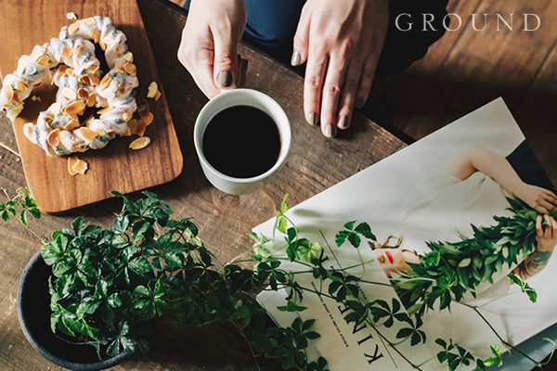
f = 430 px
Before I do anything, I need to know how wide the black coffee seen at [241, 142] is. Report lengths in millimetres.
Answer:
70
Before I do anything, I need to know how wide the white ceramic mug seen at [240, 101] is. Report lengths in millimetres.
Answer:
84
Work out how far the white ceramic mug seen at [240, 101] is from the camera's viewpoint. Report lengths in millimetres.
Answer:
382
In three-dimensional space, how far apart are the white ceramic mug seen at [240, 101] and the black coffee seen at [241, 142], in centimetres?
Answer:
4.0
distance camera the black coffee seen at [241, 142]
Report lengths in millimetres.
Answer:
403
